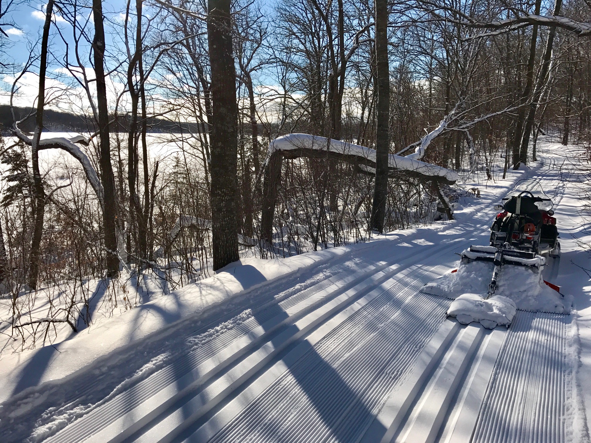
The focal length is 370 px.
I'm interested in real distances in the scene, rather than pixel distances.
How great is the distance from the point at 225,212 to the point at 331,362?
10.1 ft

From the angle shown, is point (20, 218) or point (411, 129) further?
point (411, 129)

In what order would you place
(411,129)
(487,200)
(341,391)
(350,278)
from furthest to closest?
(411,129), (487,200), (350,278), (341,391)

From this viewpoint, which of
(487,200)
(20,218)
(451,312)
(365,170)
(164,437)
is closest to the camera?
(164,437)

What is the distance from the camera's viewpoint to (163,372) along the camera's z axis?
2658mm

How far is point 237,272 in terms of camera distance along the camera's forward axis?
15.5 ft

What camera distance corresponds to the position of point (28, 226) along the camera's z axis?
7.32 m

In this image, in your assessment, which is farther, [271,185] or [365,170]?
[365,170]

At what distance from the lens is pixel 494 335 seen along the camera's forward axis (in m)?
3.34

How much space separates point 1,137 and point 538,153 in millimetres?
34037

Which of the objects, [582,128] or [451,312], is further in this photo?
[582,128]

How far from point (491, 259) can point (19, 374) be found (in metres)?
4.71

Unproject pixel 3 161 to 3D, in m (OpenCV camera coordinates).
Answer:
(-9.86, -2.03, 12.41)

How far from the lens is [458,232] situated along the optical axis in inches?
314

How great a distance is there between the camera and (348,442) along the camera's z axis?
210 cm

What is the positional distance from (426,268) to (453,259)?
2.62ft

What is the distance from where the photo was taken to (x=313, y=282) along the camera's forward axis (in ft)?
15.0

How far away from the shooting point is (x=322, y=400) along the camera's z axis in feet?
8.05

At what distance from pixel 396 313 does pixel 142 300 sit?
10.4 ft

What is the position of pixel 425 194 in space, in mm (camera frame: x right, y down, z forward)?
(4550, -957, 12859)

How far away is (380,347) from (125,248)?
7.03 metres

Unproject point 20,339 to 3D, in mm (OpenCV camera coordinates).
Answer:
(-2521, 1080, 3371)

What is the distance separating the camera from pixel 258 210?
29.5 feet
